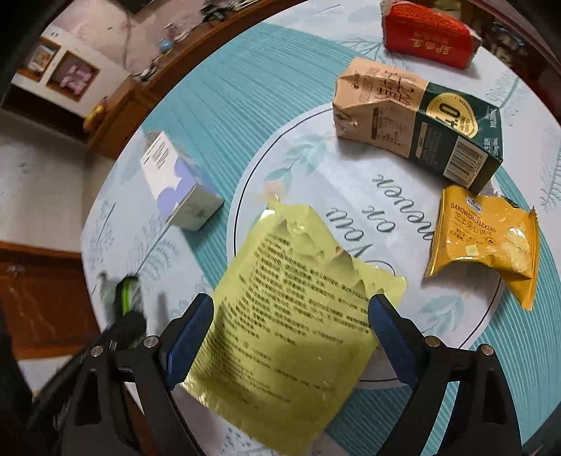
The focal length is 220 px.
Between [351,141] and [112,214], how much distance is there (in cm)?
29.7

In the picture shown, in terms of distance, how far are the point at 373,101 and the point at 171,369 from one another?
0.152 metres

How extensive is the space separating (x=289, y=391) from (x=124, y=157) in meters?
0.339

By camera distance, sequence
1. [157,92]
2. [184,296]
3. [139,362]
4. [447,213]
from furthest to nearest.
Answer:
[157,92] > [184,296] > [447,213] > [139,362]

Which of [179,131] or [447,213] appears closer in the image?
[447,213]

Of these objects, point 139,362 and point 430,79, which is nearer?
point 139,362

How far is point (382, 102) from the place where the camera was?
0.090m

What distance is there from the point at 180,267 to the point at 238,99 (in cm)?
16.0

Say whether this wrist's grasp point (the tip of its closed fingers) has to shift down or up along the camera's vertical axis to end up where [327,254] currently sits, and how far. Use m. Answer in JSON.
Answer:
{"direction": "up", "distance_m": 0.028}

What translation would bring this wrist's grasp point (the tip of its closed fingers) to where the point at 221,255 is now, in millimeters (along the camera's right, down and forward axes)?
(-49, -24, 20)

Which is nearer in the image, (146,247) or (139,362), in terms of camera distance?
(139,362)

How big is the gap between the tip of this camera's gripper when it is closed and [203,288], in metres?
0.070

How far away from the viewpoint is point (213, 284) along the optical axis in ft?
0.494

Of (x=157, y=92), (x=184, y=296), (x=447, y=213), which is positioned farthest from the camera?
(x=157, y=92)

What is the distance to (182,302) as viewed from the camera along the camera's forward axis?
159mm

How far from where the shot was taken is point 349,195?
4.97 inches

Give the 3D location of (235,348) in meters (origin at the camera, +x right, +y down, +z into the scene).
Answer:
(-0.029, 0.060, 0.104)

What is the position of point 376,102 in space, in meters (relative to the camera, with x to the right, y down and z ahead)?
(0.047, -0.073, 0.092)

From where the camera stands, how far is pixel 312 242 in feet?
0.350

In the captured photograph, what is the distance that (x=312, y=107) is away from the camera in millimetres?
142

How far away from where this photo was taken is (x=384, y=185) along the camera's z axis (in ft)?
0.392

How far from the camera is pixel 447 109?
0.241ft

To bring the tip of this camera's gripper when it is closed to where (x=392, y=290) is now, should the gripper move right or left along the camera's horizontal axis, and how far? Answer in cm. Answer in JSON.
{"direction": "right", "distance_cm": 5.5}

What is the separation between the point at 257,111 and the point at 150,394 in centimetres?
19.2

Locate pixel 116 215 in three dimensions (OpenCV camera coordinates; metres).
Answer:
(-0.226, -0.031, 0.215)

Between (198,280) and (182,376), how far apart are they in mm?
98

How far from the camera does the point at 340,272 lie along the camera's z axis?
0.344 feet
